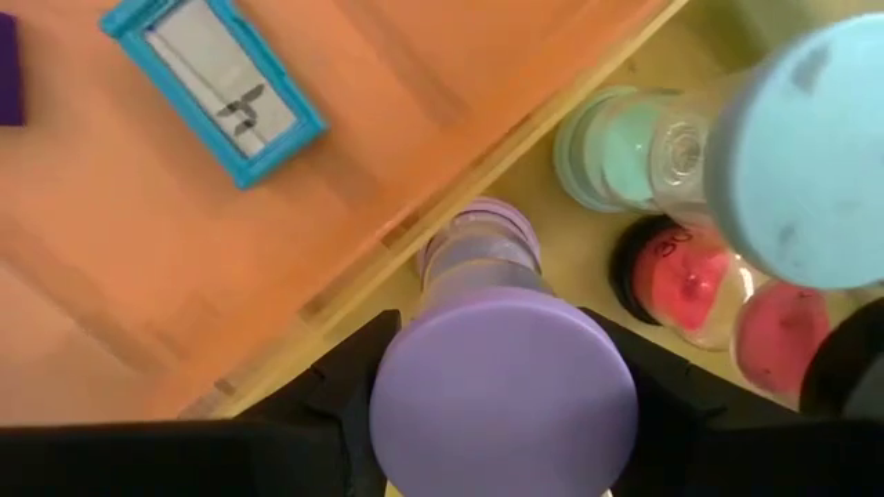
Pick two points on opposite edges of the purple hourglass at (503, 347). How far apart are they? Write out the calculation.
True size ≈ 3.5 cm
Endpoints: (387, 347), (615, 347)
Apparent size = 615 − 387 = 228 px
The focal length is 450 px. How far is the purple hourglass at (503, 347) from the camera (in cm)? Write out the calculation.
Distance = focal length × true size / apparent size = 450 × 3.5 / 228 = 6.9 cm
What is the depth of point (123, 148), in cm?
15.5
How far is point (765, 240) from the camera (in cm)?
7.3
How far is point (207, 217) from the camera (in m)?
0.162
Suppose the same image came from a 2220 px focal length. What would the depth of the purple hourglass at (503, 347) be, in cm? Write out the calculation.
Distance = focal length × true size / apparent size = 2220 × 3.5 / 228 = 34.1 cm
